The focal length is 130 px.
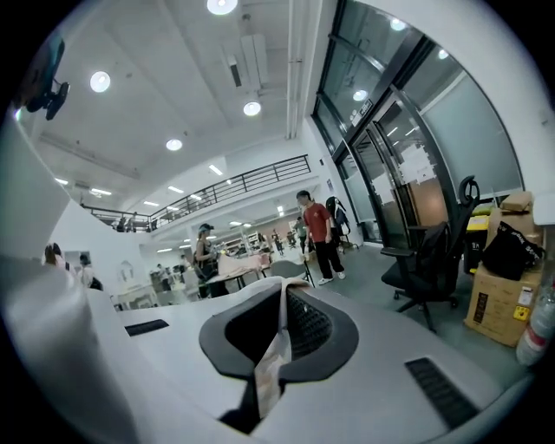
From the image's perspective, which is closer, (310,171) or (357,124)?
(357,124)

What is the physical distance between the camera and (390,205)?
211.5cm

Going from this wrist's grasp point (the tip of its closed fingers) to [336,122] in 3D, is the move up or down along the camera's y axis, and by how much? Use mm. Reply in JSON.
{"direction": "up", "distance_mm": 2526}

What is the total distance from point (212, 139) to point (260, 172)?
2551 millimetres

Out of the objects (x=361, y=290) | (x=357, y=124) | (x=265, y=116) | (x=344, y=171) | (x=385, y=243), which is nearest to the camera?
(x=361, y=290)

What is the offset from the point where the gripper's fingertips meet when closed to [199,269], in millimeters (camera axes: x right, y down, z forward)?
(-1430, 747, 1810)

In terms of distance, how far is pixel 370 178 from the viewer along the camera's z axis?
2447 millimetres

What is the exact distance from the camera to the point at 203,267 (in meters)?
1.918

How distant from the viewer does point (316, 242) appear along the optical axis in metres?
2.158

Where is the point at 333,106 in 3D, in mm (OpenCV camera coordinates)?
(1291, -3037, 2645)

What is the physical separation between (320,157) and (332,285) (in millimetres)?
3601

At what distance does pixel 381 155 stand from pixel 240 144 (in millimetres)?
4829

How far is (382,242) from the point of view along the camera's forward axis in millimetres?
2490

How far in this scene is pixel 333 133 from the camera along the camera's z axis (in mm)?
3269

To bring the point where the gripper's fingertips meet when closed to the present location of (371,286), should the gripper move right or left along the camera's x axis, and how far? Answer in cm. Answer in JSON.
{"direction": "right", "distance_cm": 125.9}

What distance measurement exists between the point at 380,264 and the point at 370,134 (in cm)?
239.9

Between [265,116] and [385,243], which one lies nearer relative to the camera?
[385,243]

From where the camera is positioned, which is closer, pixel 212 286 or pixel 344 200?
pixel 212 286

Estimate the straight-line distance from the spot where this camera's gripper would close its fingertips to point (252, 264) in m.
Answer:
2.135

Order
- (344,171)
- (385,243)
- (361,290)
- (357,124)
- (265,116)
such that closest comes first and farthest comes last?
(361,290) < (357,124) < (385,243) < (344,171) < (265,116)

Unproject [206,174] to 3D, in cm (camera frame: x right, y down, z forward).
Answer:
(-437.8, -268.2, 655.9)

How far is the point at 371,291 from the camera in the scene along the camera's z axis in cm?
145.7

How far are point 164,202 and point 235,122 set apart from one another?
23.900 ft

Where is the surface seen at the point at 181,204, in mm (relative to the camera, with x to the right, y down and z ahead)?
(-4463, -776, 4834)

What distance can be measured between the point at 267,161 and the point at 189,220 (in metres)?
3.872

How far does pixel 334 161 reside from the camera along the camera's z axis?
11.617 ft

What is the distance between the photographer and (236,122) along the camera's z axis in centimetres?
433.5
